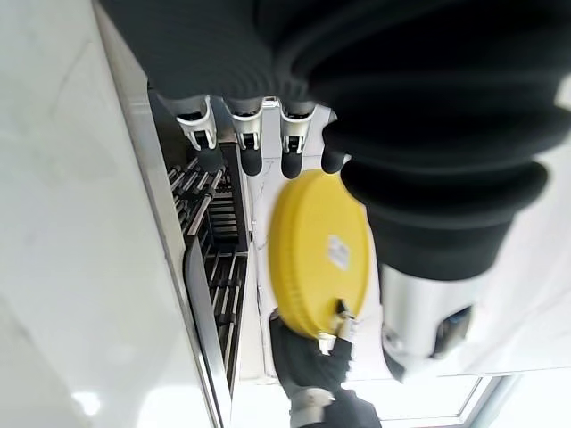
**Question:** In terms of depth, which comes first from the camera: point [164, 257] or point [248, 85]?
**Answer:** Point [248, 85]

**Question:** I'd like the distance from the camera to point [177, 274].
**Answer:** 18.4 centimeters

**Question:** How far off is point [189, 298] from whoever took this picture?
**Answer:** 20.3 centimeters

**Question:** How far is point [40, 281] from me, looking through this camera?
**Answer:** 8.9 centimeters

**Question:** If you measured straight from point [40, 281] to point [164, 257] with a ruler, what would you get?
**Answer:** 8.3 centimeters

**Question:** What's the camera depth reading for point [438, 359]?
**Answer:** 10.5 centimeters

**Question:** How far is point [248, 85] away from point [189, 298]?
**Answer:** 16.9 centimeters

